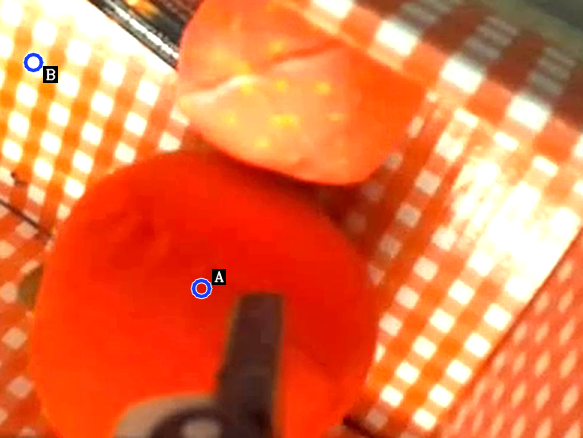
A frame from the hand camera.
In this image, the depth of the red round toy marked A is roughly 235 mm.
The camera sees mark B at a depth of 297 mm.
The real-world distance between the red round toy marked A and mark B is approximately 98 mm.
